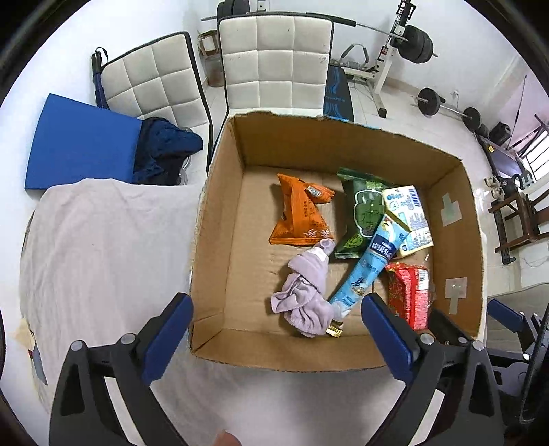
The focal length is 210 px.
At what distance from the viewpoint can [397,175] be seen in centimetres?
28.6

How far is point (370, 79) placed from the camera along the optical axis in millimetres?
1416

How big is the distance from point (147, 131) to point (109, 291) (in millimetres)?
625

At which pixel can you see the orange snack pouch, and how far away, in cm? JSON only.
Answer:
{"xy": [300, 214], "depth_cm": 24.9}

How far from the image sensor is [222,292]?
0.805 ft

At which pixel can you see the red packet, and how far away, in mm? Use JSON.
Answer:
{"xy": [410, 295], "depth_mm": 230}

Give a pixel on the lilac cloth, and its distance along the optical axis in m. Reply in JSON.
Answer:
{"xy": [307, 292], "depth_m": 0.224}

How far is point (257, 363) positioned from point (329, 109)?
1.361 metres

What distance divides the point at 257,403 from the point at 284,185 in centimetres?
30.7

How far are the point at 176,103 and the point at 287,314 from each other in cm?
81.7

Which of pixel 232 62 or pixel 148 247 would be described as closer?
pixel 148 247

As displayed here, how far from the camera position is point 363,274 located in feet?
0.787

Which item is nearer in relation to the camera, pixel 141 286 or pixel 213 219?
pixel 213 219

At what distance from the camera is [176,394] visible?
0.720 ft

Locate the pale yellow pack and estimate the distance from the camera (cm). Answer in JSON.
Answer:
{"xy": [408, 216], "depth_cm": 24.4}

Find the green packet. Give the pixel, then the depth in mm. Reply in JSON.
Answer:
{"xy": [364, 209], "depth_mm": 251}

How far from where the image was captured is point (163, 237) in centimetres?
29.0

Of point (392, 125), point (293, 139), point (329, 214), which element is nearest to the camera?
point (293, 139)

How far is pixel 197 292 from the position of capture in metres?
0.174

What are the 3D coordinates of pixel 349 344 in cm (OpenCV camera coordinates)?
(8.7, 13.1, 21.2)

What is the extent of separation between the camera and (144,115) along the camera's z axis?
633 mm

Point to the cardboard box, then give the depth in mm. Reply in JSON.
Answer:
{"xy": [220, 240], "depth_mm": 234}

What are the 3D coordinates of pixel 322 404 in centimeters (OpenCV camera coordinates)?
(6.7, 24.6, 22.3)
